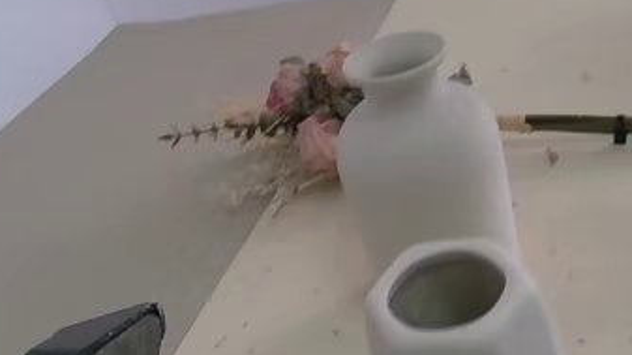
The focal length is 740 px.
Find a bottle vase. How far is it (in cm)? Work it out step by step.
Location: (424, 149)
Edges: (339, 160), (500, 138)
Apparent size = sqrt((500 - 339)**2 + (160 - 138)**2) = 162 px
True size ~ 7.3 cm
Distance from the camera = focal length * true size / apparent size = 740 * 7.3 / 162 = 33.3 cm
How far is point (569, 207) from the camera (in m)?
0.427
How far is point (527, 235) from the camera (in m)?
0.418
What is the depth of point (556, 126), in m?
0.463
